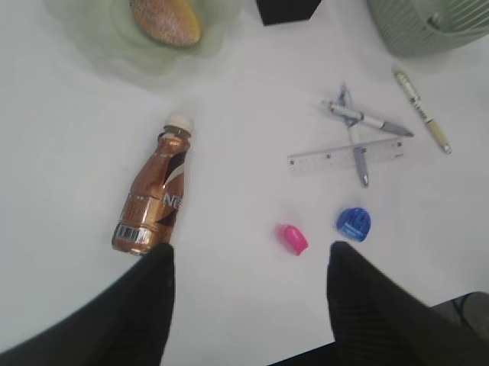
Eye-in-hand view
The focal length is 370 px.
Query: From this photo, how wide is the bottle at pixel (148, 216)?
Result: 5.2 centimeters
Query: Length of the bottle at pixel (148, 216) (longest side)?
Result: 15.9 centimeters
